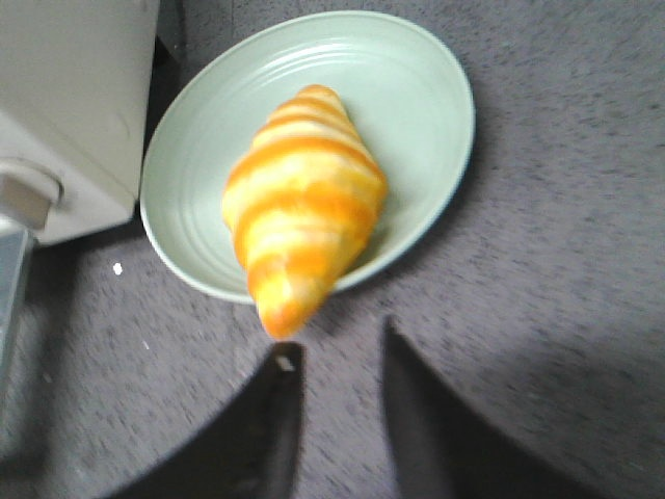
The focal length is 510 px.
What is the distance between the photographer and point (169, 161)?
0.321 metres

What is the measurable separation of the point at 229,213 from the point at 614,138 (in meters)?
0.195

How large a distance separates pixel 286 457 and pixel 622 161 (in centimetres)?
22.9

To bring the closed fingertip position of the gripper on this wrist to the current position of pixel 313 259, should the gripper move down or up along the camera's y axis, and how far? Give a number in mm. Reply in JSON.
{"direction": "up", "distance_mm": 23}

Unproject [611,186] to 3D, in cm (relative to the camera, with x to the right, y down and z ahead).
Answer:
(13.5, -2.4, 24.7)

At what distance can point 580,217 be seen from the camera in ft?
0.802

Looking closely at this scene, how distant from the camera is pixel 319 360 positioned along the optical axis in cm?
25.2

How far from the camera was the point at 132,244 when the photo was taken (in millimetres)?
328

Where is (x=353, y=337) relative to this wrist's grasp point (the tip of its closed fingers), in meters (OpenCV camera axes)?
(0.009, 0.017, 0.135)

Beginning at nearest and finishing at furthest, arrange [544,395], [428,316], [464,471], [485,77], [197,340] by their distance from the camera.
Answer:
[464,471]
[544,395]
[428,316]
[197,340]
[485,77]

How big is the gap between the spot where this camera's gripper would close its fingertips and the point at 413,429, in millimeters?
33

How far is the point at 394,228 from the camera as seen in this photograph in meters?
0.261

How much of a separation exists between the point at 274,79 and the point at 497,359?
0.226 m

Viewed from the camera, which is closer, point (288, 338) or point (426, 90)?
point (288, 338)

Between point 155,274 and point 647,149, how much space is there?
274 mm

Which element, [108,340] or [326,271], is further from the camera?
[108,340]

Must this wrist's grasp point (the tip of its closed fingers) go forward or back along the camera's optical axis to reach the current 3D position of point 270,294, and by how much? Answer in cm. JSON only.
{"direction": "forward", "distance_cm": 10.0}

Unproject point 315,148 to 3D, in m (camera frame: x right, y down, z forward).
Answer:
(-0.006, -0.040, 0.229)

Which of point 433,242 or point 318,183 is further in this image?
point 433,242

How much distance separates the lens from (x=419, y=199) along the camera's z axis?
0.268 m

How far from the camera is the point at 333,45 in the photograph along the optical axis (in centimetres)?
33.3

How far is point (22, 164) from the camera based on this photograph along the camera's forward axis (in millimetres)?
246

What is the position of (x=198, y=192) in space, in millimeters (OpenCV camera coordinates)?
(-82, -28, 320)

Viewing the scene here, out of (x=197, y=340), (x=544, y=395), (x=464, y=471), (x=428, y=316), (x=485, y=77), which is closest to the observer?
(x=464, y=471)

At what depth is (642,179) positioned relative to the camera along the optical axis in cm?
24.4

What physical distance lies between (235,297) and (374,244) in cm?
7.4

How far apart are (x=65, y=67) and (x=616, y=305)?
286 mm
